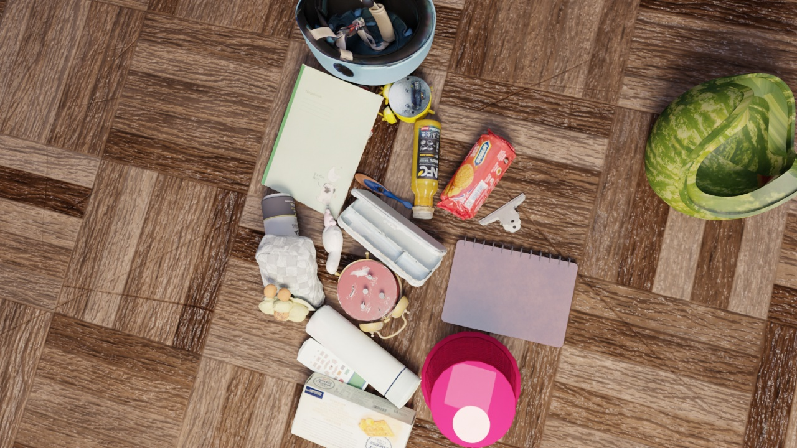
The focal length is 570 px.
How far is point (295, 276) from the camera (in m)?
0.983
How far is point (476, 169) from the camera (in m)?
1.032
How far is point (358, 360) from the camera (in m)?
1.019
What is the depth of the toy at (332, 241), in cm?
109.1
